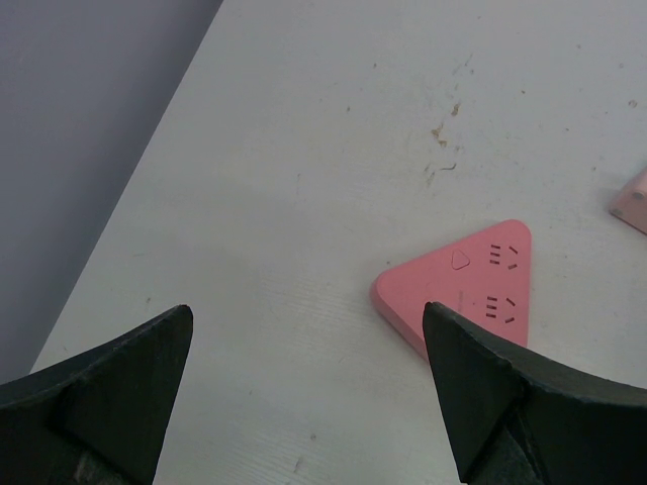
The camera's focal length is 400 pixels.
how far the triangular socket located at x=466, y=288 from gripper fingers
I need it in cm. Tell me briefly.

18.0 cm in a straight line.

